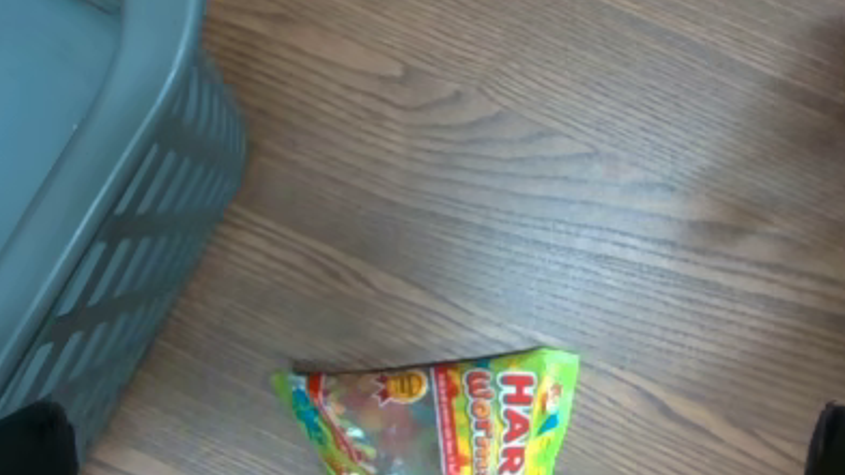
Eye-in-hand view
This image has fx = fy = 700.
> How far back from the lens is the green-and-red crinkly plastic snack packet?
Roughly 0.387 meters.
